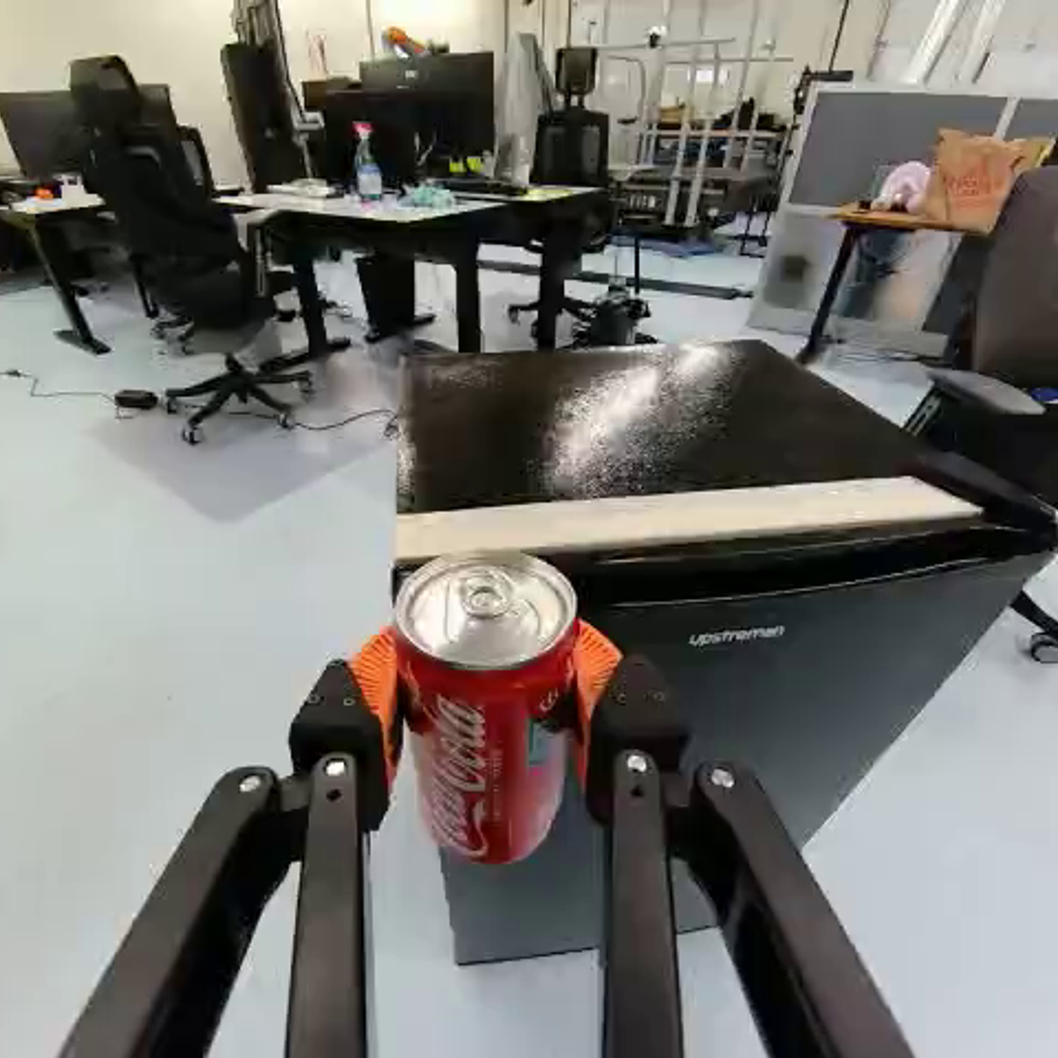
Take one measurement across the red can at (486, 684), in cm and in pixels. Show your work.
Real span ~ 10.9 cm
Opposite edges: (486, 556), (486, 860)
Span in pixels = 860 - 556 = 304 px
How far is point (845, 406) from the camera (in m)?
0.524
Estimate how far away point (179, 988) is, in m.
0.085
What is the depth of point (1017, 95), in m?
2.166
